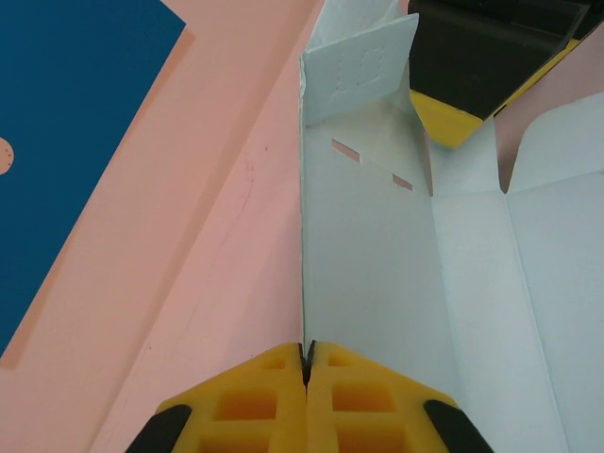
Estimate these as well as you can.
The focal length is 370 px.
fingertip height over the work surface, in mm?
approx. 148 mm
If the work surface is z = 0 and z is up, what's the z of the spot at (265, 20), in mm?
approx. 44 mm
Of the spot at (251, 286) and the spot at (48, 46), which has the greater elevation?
the spot at (48, 46)
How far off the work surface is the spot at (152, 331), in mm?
approx. 0 mm
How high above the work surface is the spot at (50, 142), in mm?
approx. 178 mm
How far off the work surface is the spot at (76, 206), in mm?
approx. 131 mm
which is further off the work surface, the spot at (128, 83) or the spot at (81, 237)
the spot at (128, 83)
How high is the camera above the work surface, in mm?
approx. 224 mm
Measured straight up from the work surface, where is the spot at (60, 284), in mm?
approx. 110 mm
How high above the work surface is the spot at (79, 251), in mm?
approx. 109 mm
